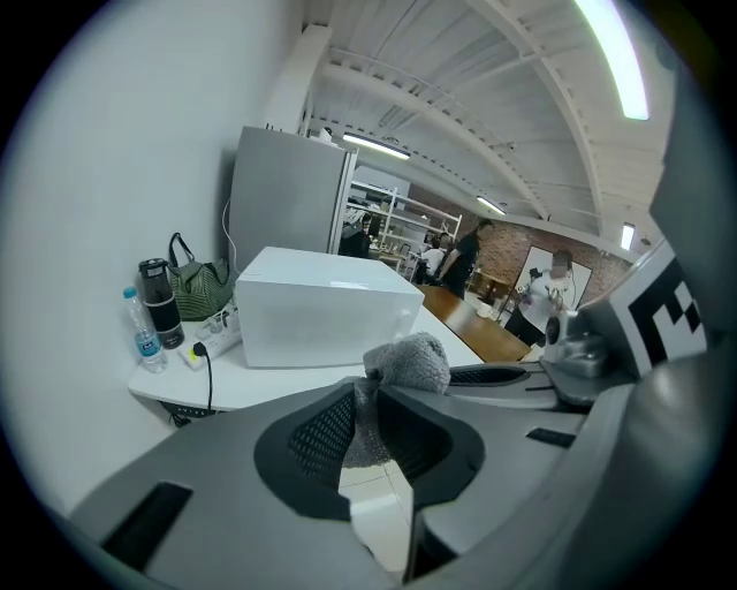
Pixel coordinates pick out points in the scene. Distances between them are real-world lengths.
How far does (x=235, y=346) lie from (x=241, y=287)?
0.726 feet

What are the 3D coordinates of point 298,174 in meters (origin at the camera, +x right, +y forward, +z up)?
(-0.316, 0.672, 0.529)

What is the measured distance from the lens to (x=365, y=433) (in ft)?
0.311

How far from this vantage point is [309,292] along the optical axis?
0.319 metres

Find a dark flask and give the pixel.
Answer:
[157, 303]

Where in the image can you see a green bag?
(197, 287)

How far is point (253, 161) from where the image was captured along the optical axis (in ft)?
1.863

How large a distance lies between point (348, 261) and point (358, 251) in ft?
4.282

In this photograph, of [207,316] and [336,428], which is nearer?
[336,428]

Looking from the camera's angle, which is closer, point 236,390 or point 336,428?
point 336,428

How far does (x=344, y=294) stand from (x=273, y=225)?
0.621m

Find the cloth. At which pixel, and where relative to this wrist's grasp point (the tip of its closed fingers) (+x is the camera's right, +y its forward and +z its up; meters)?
(405, 363), offset (0.014, -0.012, 0.010)

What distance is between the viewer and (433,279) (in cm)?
324.5

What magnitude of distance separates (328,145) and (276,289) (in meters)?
0.772

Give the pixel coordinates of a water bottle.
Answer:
(142, 328)

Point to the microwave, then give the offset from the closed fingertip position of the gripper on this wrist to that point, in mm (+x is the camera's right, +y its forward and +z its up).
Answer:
(328, 305), offset (-88, 236, 23)

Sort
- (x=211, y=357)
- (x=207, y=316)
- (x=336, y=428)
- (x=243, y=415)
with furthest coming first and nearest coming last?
(x=207, y=316) > (x=211, y=357) > (x=336, y=428) > (x=243, y=415)

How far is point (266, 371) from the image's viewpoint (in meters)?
0.342

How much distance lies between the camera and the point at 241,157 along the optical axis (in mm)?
536

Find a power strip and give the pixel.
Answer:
[217,335]

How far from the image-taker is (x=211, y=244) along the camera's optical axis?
618mm

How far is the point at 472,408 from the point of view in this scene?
6.2cm

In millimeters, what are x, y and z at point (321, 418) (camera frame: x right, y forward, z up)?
(-21, 68, -59)
